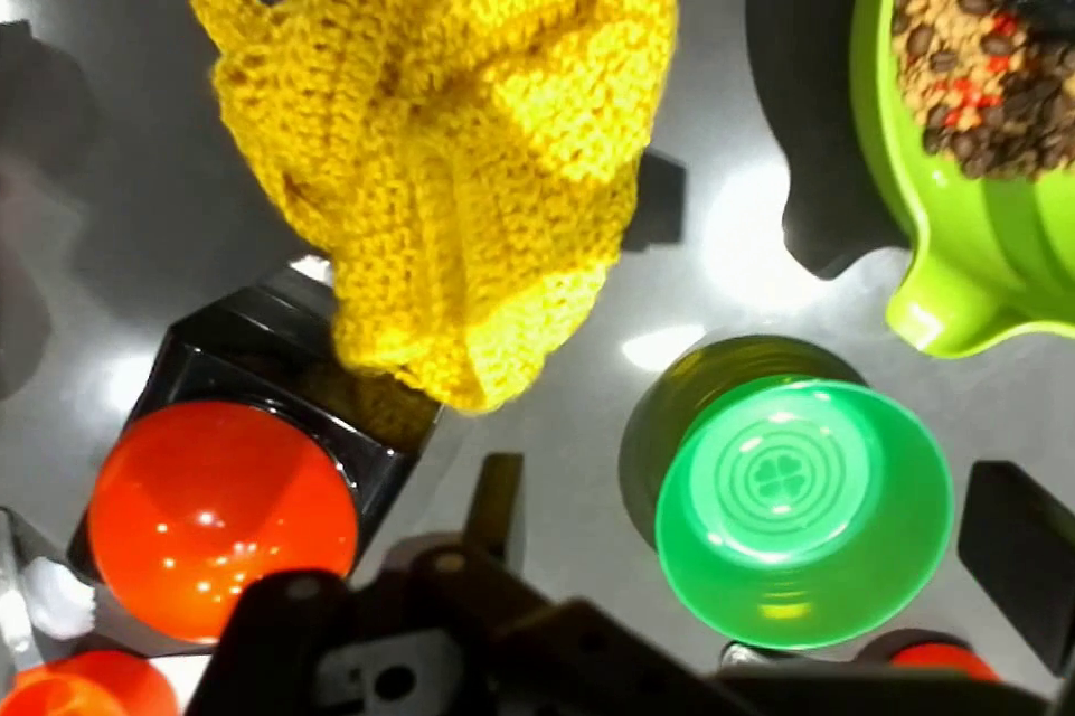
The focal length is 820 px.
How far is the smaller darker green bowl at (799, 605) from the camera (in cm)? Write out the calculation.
True span ~ 11.5 cm
Edge pixels: (796, 382), (812, 647)
Apparent span = sqrt((812 - 796)**2 + (647 - 382)**2) = 265 px
Distance from the camera = focal length * true span / apparent span = 820 * 11.5 / 265 = 35.6 cm
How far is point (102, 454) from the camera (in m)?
0.368
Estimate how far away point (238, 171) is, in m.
0.327
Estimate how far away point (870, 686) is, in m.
0.094
